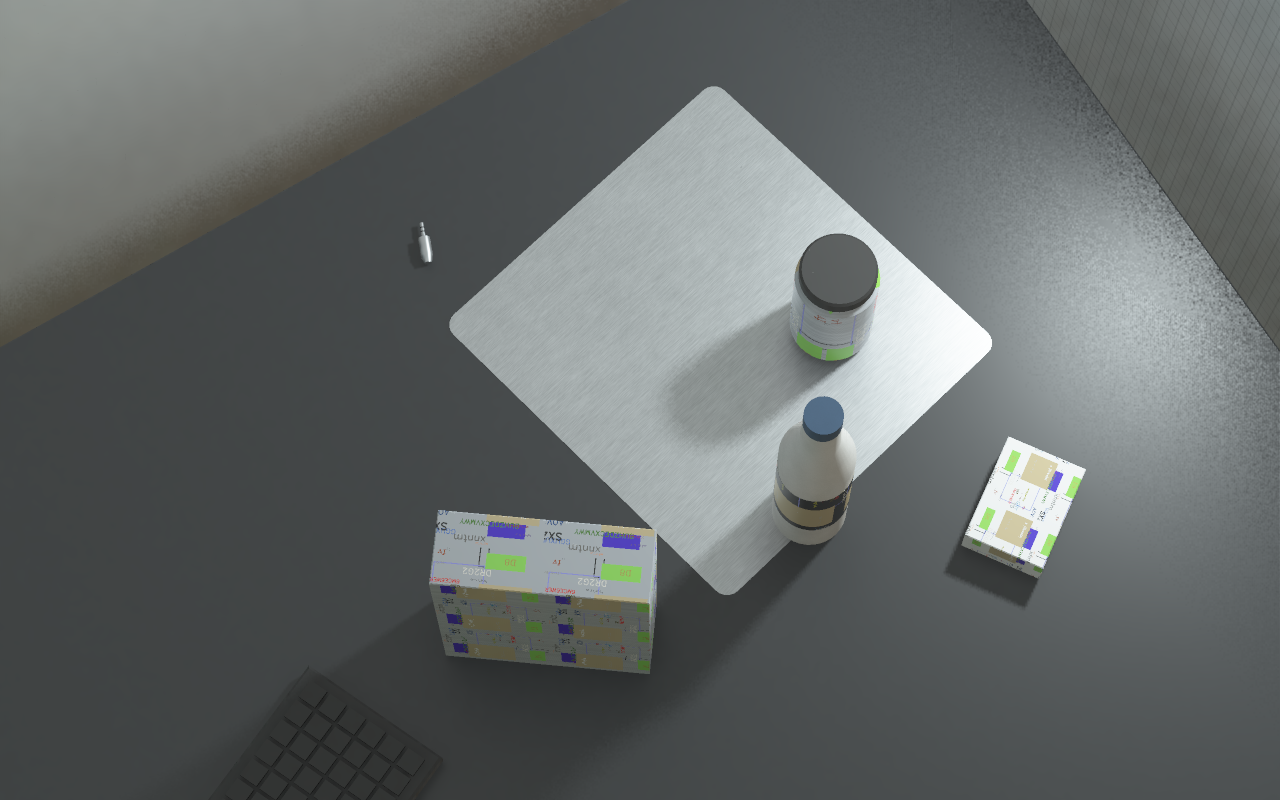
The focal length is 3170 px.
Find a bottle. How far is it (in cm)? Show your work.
Position in the image: (814, 474)
Edges: (777, 464), (853, 476)
Span in pixels = √((853 − 777)² + (476 − 464)²) = 77 px
Physical span ≈ 5.8 cm
Depth = focal length × physical span ÷ span in pixels = 3170 × 5.8 ÷ 77 = 238.8 cm
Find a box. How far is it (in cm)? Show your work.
Position in the image: (545, 591)
Edges: (429, 581), (655, 602)
Span in pixels = √((655 − 429)² + (602 − 581)²) = 227 px
Physical span ≈ 16.6 cm
Depth = focal length × physical span ÷ span in pixels = 3170 × 16.6 ÷ 227 = 231.8 cm
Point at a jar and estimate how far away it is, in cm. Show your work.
Position in the image: (834, 297)
Edges: (793, 291), (876, 302)
Span in pixels = √((876 − 793)² + (302 − 291)²) = 84 px
Physical span ≈ 6.6 cm
Depth = focal length × physical span ÷ span in pixels = 3170 × 6.6 ÷ 84 = 249.1 cm
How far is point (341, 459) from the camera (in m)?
2.563
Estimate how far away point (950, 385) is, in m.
2.582
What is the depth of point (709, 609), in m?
2.521
